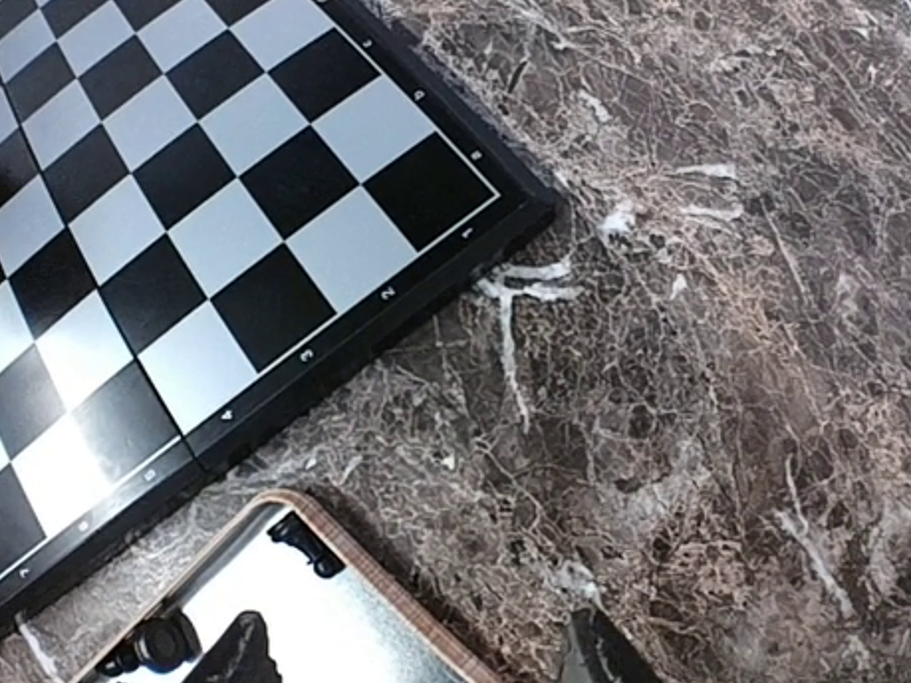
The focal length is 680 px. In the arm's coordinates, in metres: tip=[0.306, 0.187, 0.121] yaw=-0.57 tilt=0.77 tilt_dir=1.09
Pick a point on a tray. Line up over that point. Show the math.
Tray: pixel (395, 606)
Where the gripper would land: (452, 578)
Gap right in the picture ≈ -0.016 m
Gap up in the picture ≈ -0.007 m
Picture right, in the arm's axes = (cos(yaw), sin(yaw)) = (cos(-0.57), sin(-0.57)) = (0.842, -0.540)
Picture up, in the arm's axes = (-sin(yaw), cos(yaw)) = (0.540, 0.842)
Move = gap right × picture right + gap up × picture up = -0.016 × (0.842, -0.540) + (-0.007) × (0.540, 0.842) = (-0.017, 0.003) m
Target = tip + move = (0.306, 0.187) + (-0.017, 0.003) = (0.289, 0.190) m
Distance to move = √((-0.017)² + 0.003²) = 0.017 m
Lined up before moving (within 0.02 m)? 0.017 < 0.02, so yes
